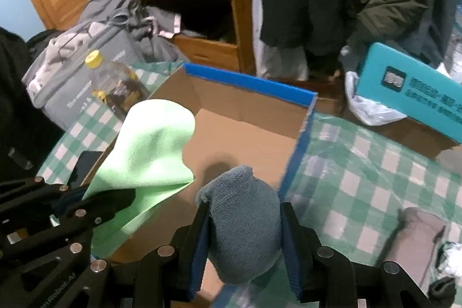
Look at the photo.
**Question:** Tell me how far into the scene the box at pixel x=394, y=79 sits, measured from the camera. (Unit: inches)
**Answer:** Approximately 15.8in.

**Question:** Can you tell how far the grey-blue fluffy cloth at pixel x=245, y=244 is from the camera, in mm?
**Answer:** Somewhere near 104mm.

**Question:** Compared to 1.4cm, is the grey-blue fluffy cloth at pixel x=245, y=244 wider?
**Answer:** Yes.

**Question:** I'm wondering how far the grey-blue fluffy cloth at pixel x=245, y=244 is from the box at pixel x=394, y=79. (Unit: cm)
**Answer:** I get 48.8cm.

